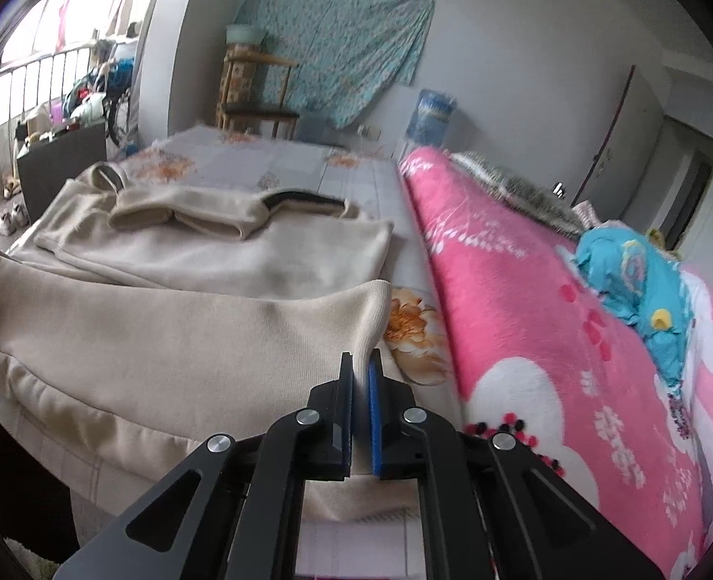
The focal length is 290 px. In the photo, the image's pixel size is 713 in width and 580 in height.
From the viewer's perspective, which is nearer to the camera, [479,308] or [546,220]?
[479,308]

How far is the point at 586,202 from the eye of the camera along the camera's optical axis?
2.491ft

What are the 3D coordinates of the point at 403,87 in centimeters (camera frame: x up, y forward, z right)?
(137.7, 159.0, 31.5)

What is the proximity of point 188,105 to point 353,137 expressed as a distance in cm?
117.7

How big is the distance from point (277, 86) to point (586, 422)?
221.5 centimetres

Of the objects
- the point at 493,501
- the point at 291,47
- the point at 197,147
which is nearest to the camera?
the point at 493,501

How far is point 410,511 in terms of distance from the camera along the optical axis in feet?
0.47

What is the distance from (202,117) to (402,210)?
187.5 centimetres

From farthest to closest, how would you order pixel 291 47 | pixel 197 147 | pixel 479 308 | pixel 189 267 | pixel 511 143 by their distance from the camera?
pixel 511 143
pixel 291 47
pixel 197 147
pixel 479 308
pixel 189 267

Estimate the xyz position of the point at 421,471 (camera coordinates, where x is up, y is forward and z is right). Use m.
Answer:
(-0.046, 0.062, 0.017)

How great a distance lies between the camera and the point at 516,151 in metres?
1.77

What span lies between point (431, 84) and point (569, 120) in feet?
3.87

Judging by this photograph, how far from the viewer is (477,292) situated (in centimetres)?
30.7

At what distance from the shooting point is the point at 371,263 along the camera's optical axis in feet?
0.97

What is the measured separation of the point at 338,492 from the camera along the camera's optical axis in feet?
0.34

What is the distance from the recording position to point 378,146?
6.154 ft

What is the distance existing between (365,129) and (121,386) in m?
2.07

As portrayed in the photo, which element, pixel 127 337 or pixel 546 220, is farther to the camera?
pixel 546 220

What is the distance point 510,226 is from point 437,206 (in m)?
0.17

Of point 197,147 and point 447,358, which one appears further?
point 197,147

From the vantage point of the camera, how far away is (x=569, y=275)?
44.9 cm

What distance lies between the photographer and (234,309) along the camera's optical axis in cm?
15.3

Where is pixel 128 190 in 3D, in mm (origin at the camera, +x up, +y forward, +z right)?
(123, 258, -282)
